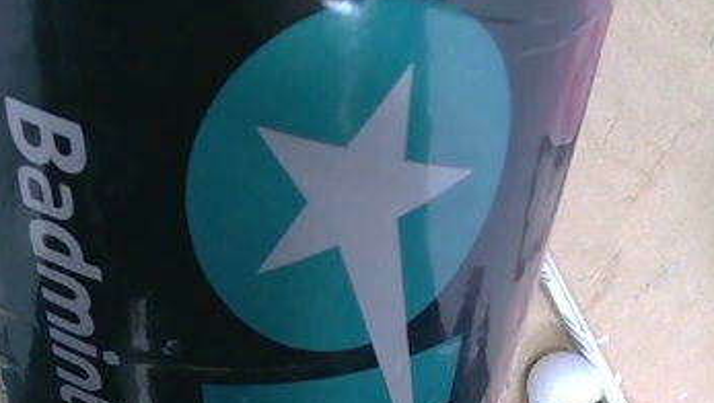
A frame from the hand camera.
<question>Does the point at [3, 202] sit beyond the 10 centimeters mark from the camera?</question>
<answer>no</answer>
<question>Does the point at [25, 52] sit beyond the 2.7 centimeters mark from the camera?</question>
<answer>yes</answer>
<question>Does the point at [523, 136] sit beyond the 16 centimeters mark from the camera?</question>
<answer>no</answer>
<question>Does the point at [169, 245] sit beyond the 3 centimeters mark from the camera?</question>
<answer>yes</answer>
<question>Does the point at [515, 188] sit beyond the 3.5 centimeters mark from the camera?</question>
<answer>yes</answer>
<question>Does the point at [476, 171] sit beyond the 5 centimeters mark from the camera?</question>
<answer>yes</answer>
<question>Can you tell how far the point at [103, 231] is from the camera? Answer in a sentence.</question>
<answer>In camera coordinates, the point at [103, 231] has a depth of 6.8 centimeters.</answer>
